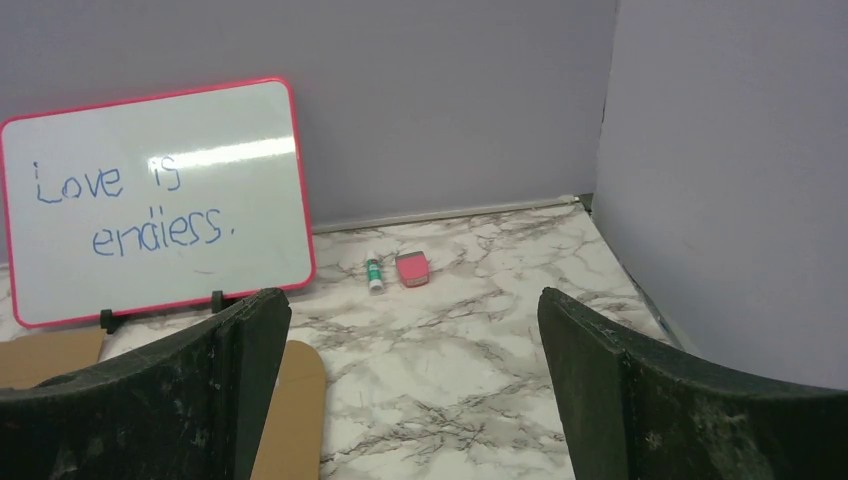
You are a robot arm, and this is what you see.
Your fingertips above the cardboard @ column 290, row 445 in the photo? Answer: yes
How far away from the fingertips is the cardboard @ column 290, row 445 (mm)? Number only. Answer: 367
